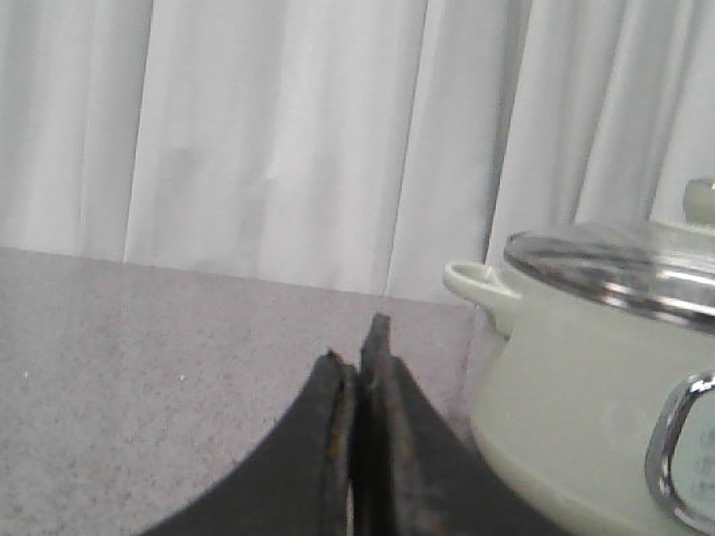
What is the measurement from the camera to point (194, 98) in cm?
74.7

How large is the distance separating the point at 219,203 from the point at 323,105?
168 millimetres

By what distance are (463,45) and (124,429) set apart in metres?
0.548

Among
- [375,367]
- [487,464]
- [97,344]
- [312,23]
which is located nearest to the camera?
[375,367]

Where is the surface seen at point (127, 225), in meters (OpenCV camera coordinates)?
(-0.272, -0.051, 0.784)

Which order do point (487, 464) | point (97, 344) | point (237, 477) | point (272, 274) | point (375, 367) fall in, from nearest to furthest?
point (237, 477)
point (375, 367)
point (487, 464)
point (97, 344)
point (272, 274)

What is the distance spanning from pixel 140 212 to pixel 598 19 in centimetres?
57.1

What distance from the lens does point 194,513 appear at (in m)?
0.067

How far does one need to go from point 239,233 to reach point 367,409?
69.1 cm

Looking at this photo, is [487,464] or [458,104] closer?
[487,464]

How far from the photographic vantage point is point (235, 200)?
78.1 centimetres

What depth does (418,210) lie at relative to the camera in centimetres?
78.6

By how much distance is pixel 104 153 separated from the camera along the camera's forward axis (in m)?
0.760

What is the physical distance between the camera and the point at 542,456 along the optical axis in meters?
0.339

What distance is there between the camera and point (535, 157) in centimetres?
76.6

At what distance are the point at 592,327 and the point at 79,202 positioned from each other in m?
0.639

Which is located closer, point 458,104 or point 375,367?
point 375,367

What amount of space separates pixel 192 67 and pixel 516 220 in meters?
0.414

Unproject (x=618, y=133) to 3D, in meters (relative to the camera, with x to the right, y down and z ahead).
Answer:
(0.306, -0.157, 0.767)

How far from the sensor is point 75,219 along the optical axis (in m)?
0.781

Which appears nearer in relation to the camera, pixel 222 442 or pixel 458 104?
pixel 222 442

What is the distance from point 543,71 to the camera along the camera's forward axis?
0.742 m

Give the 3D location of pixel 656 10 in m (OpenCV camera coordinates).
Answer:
(0.336, -0.290, 0.735)
